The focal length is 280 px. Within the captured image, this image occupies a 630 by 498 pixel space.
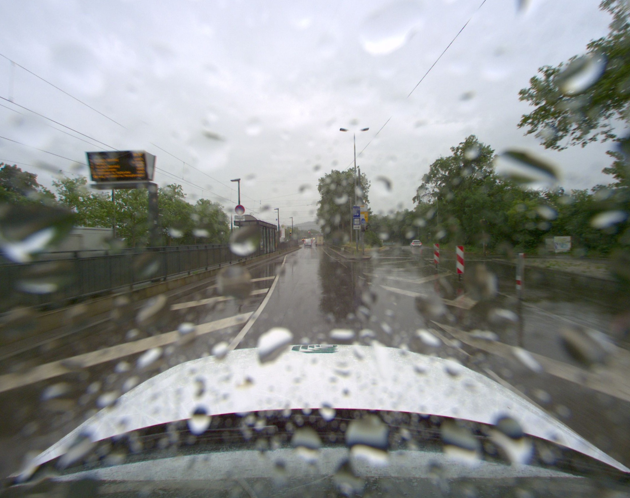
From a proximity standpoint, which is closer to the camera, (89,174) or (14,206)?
(89,174)

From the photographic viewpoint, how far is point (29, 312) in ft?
14.1

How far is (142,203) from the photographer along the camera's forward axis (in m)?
42.7

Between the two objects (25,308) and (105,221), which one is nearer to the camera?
(25,308)

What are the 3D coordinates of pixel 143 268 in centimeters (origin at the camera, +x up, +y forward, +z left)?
(-47, 688, 429)

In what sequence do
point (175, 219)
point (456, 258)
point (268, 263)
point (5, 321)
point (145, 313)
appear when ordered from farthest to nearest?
1. point (175, 219)
2. point (268, 263)
3. point (456, 258)
4. point (145, 313)
5. point (5, 321)

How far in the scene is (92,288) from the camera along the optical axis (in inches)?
210

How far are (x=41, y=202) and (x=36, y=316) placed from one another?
3770 centimetres

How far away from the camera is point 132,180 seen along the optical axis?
7564mm

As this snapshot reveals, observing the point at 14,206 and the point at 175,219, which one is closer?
the point at 14,206

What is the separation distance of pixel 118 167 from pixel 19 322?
499cm

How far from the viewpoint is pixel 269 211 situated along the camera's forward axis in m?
16.2

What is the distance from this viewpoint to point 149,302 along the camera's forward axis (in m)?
6.37

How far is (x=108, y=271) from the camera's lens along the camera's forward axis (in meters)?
5.71

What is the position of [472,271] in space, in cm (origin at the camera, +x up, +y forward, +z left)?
(-77, 1005, -560)

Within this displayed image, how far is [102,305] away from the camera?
546 cm

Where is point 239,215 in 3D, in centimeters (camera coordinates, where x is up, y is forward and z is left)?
(194, 1592, 434)

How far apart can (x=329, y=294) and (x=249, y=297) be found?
7.43 feet

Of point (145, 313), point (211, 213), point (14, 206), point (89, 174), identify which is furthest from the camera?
point (211, 213)

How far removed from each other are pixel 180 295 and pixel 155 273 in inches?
33.7

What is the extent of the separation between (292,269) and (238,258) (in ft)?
138

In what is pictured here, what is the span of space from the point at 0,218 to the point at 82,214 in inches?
259

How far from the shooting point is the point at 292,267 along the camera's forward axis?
57.0 m
